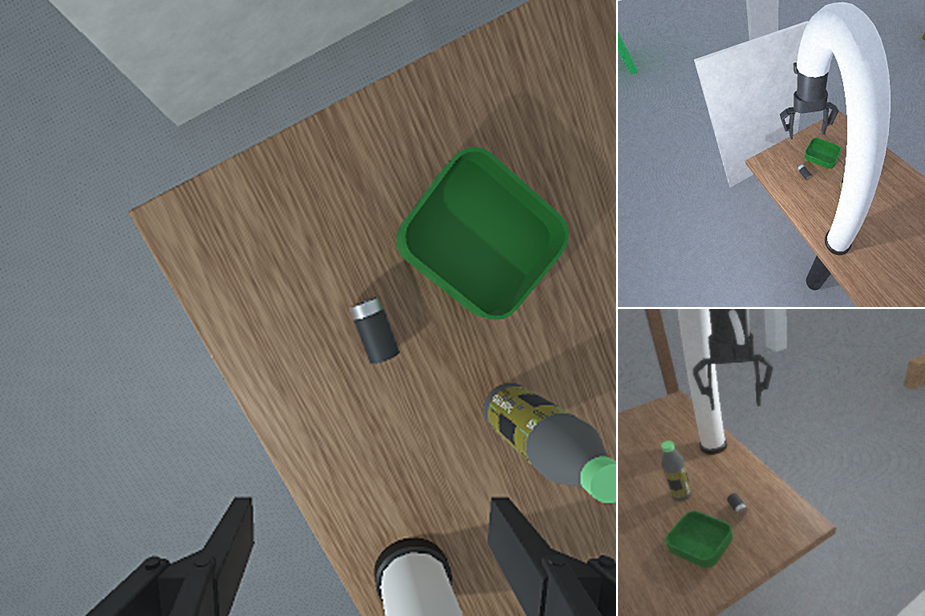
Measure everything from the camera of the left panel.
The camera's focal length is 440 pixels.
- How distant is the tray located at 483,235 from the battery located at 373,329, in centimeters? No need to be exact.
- 15 cm
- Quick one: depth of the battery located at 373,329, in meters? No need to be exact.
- 0.42 m
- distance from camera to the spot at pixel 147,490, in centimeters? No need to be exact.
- 116 cm
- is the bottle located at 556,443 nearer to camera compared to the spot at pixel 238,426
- Yes
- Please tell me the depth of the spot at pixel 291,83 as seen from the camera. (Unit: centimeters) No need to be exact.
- 107 cm
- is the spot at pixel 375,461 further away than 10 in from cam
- Yes
